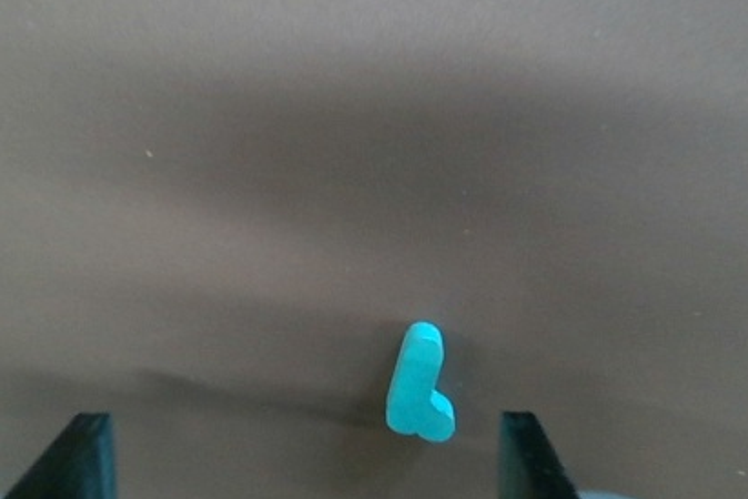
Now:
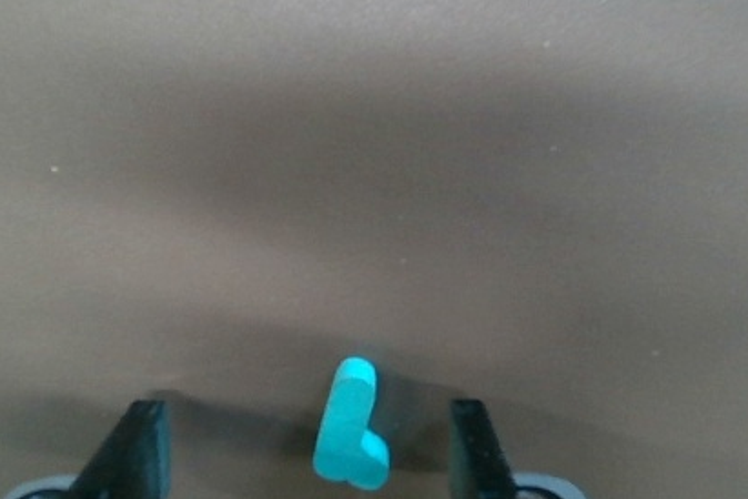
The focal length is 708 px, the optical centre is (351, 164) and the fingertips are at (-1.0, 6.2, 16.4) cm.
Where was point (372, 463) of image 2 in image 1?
[440, 418]
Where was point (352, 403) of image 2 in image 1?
[421, 364]
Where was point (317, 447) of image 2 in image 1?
[388, 402]
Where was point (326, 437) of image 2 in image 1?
[397, 394]
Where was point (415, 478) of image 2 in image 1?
[479, 433]
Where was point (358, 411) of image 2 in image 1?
[426, 371]
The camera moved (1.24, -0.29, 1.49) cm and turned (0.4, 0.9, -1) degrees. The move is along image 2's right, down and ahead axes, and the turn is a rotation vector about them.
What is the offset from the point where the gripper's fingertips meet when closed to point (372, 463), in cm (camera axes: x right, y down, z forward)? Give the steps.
Match in image 1: (440, 418)
Lens distortion: small
Without the rotation = (440, 418) rotated by (-0.4, -0.9, 1) degrees = (424, 425)
Shift in x = 424 - 372 = 52 px
Pixels from centre = 424 - 351 = 73 px
Depth = (focal length · move right - pixels from centre · move ahead) / shift = (708 · 1.24 - 73 · 1.49) / 52 = (877.92 - 108.77) / 52 = 769.15 / 52 = 14.8 cm
Right of the camera = (x - centre x) · depth / focal length = (372 - 351) · 14.8 / 708 = 0.4 cm
Down from the camera = (y - centre y) · depth / focal length = (463 - 164) · 14.8 / 708 = 6.3 cm
Offset = (right, down, depth) - fingertips = (0.4, 6.3, 14.8) - (-1.0, 6.2, 16.4) = (1.4, 0.1, -1.6) cm
Between the fingers? yes
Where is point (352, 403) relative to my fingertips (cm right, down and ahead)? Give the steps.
Match in image 1: (421, 364)
Lens distortion: small
Without the rotation = (421, 364) rotated by (-0.4, -0.9, 1) degrees = (406, 370)
Shift in x = 406 - 352 = 54 px
Pixels from centre = 406 - 351 = 55 px
Depth = (focal length · move right - pixels from centre · move ahead) / shift = (708 · 1.24 - 55 · 1.49) / 54 = (877.92 - 81.95) / 54 = 795.97 / 54 = 14.7 cm
Right of the camera = (x - centre x) · depth / focal length = (352 - 351) · 14.7 / 708 = 0.0 cm
Down from the camera = (y - centre y) · depth / focal length = (403 - 164) · 14.7 / 708 = 5.0 cm
Offset = (right, down, depth) - fingertips = (0.0, 5.0, 14.7) - (-1.0, 6.2, 16.4) = (1.0, -1.2, -1.7) cm
Between the fingers? maybe
